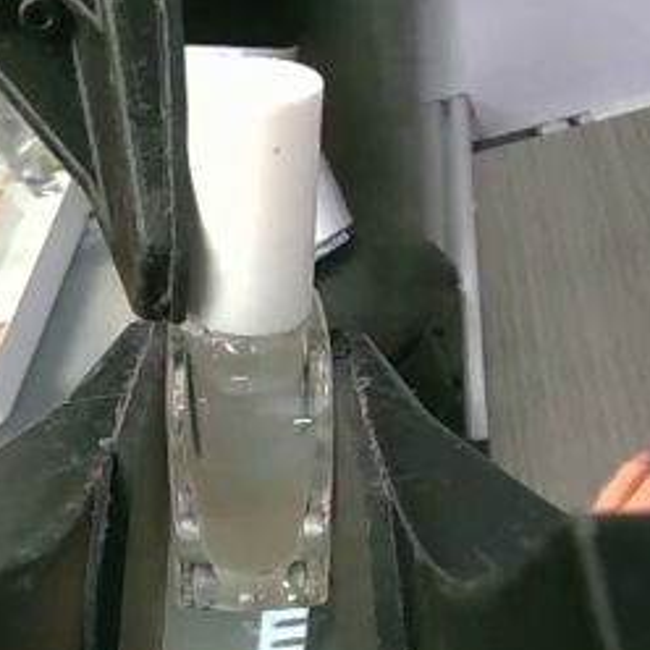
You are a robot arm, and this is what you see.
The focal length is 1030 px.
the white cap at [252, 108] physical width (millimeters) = 14
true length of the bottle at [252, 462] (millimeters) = 71
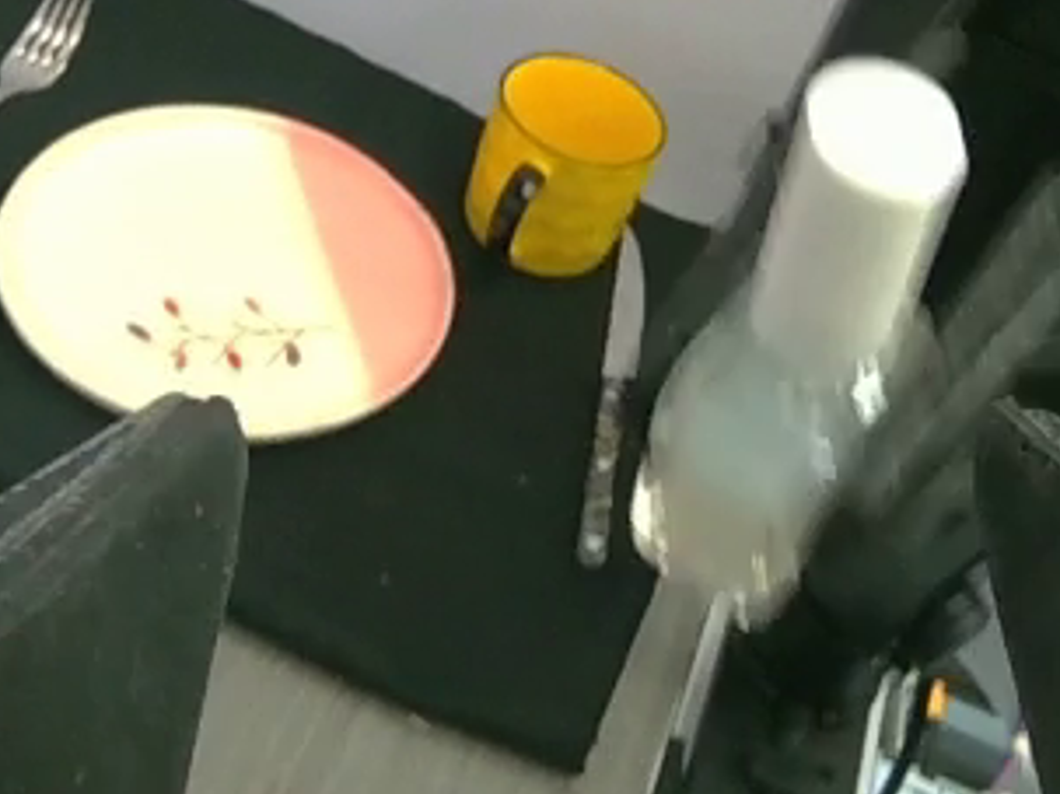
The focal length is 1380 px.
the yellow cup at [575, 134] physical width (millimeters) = 84
